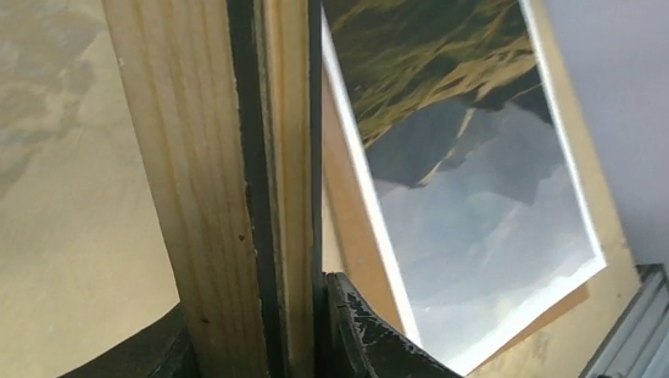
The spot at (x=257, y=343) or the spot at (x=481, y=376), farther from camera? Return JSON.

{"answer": "spot at (x=481, y=376)"}

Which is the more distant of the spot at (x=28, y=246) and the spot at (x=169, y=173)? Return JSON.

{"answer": "spot at (x=28, y=246)"}

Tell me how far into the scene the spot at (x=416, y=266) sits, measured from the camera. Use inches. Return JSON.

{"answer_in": 16.0}

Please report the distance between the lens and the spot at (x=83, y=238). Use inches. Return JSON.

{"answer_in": 10.4}

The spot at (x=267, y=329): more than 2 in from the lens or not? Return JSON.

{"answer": true}

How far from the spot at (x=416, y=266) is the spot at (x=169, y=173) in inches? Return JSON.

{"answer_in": 13.7}

